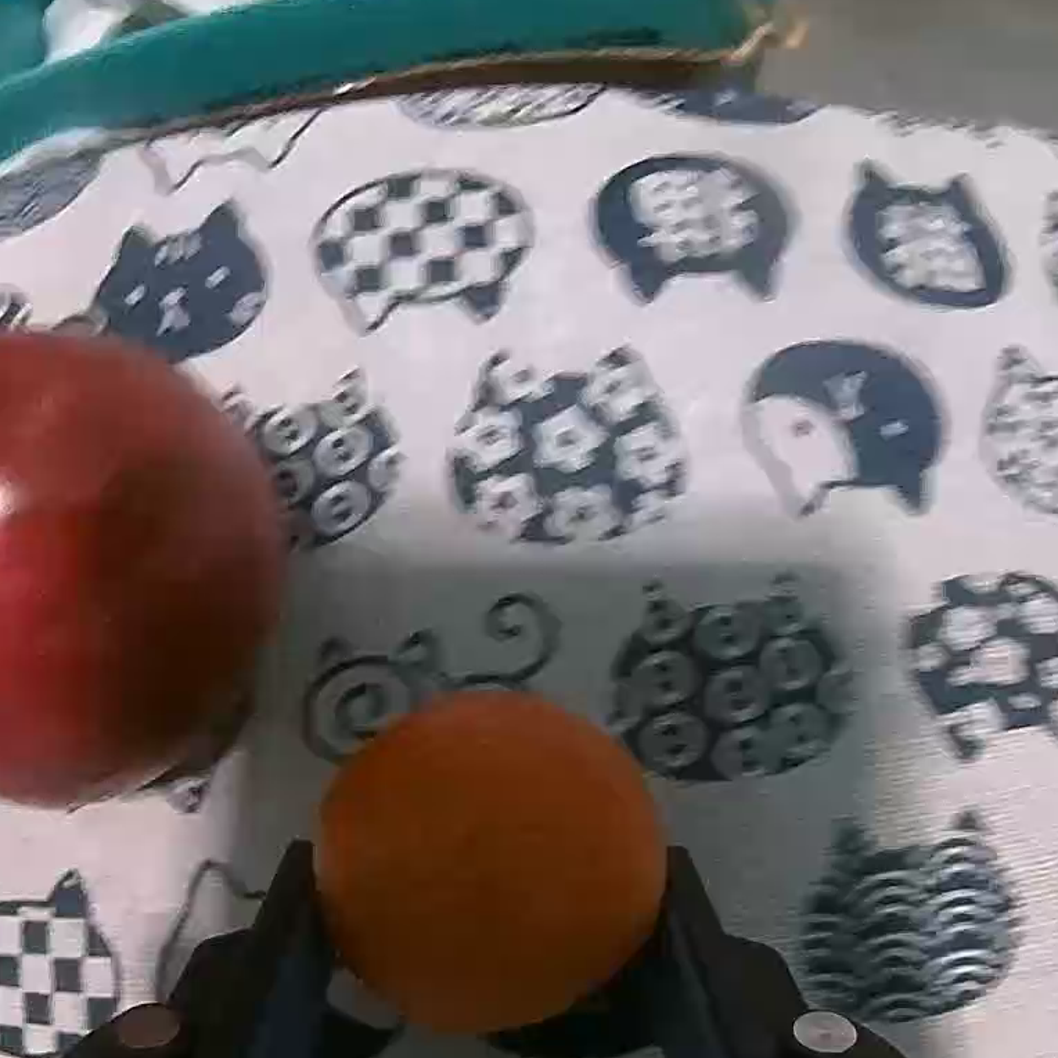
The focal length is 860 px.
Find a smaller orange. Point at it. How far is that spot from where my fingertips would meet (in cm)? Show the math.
Where the fingertips would meet: at (491, 892), depth ≈ 12.9 cm
Smaller orange: at (486, 850), depth ≈ 9.3 cm
Forward = object depth - fingertip depth = 9.3 - 12.9 = -3.6 cm
Right of the fingertips ≈ -0.1 cm
Down from the fingertips ≈ -1.5 cm
Total distance = sqrt(forward^2 + right^2 + down^2) = sqrt((-3.6)^2 + (-0.1)^2 + (-1.5)^2) = 3.9 cm
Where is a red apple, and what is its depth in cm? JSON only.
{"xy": [54, 564], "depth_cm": 9.0}
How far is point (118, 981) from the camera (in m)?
0.128
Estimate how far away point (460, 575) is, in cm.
14.5
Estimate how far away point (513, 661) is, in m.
0.142
